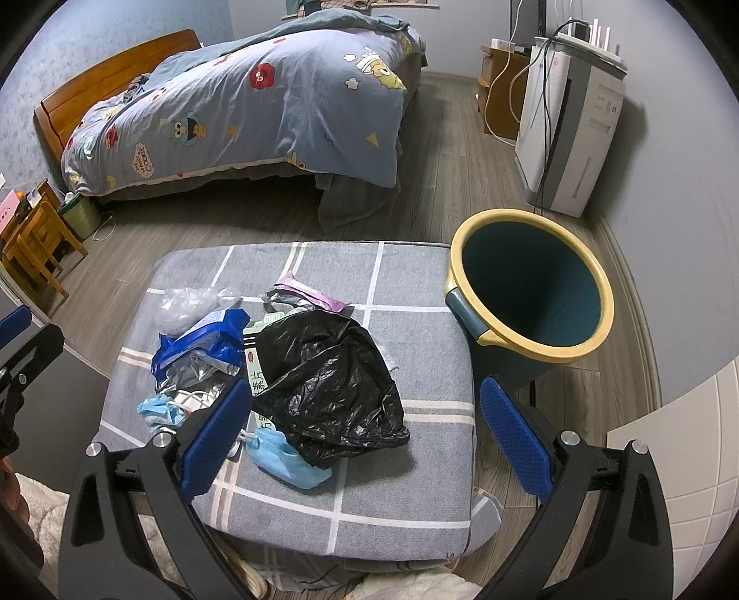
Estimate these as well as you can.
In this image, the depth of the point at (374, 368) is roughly 0.249 meters.
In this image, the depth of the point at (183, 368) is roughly 0.289 meters.
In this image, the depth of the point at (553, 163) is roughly 0.676 meters.
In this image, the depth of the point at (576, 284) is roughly 0.372 meters.
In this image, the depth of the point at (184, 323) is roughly 0.330 meters.
